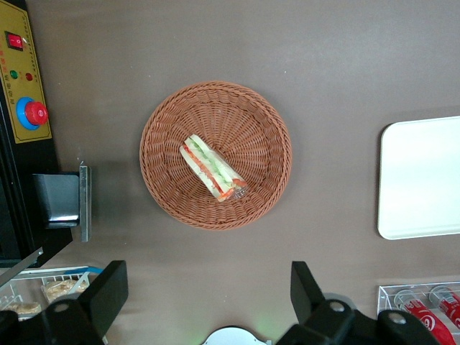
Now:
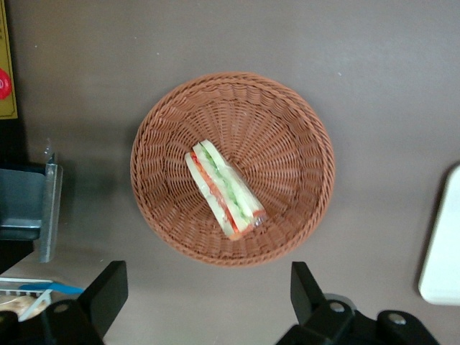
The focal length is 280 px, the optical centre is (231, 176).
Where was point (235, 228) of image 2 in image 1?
[221, 192]
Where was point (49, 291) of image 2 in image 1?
[87, 273]
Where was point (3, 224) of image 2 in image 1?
[50, 219]
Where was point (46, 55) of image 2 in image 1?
[67, 89]
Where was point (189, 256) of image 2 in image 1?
[192, 225]
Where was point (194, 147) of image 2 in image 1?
[185, 141]
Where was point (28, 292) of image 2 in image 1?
[71, 276]
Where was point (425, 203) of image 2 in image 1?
[369, 160]
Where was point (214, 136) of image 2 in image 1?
[199, 131]
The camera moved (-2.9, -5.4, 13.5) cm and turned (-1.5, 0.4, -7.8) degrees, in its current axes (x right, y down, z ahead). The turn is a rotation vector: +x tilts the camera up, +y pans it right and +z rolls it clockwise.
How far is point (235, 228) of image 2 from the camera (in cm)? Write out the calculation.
In image 1: (221, 192)
Lens distortion: small
Corrected for the turn = (221, 192) rotated by (1.5, -0.4, 7.8) degrees = (217, 183)
Parallax in y = 183 - 228 = -45 px
Pixels from centre = 183 - 176 = 7 px
Depth = (focal length · move down - pixels from centre · move ahead) / parallax = (280 · (-5.4) - 7 · 13.5) / (-45) = (-1512 - 94.5) / (-45) = -1606.5 / (-45) = 35.7 cm
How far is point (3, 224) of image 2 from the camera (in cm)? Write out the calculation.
In image 1: (50, 219)
Lens distortion: small
Corrected for the turn = (50, 219) rotated by (1.5, -0.4, 7.8) degrees = (44, 187)
Parallax in x = 44 - 3 = 41 px
Pixels from centre = 44 - 231 = -187 px
Depth = (focal length · move right - pixels from centre · move ahead) / parallax = (280 · (-2.9) - (-187) · 13.5) / 41 = (-812 - (-2524.5)) / 41 = 1712.5 / 41 = 41.8 cm
